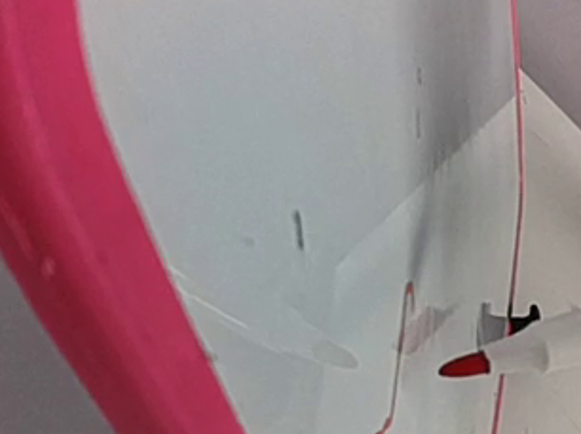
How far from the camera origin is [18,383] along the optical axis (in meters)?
0.22

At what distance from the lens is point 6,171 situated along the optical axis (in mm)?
38

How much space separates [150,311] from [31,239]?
0.40 inches

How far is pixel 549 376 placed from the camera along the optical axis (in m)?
0.36

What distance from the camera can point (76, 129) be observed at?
0.134 feet

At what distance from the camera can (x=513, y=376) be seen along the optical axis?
34.6cm

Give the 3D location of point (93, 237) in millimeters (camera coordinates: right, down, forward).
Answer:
(-13, 1, 41)

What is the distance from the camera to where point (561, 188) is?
507mm

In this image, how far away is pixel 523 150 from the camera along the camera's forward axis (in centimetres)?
51.4

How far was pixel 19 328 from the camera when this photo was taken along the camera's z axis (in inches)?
9.25

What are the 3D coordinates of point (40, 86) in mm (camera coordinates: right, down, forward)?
(-16, -8, 39)

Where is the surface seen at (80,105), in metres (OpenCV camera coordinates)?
(-0.014, -0.007, 0.041)

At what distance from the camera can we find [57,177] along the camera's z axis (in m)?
0.04
